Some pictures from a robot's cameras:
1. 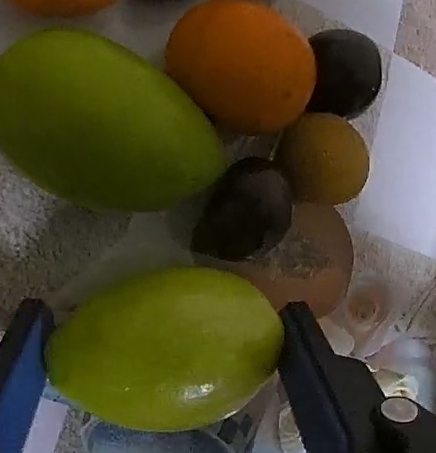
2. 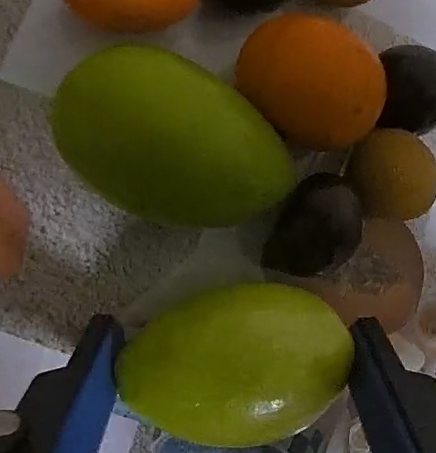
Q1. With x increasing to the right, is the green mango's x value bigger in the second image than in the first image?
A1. yes

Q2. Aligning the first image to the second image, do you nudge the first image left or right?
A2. right

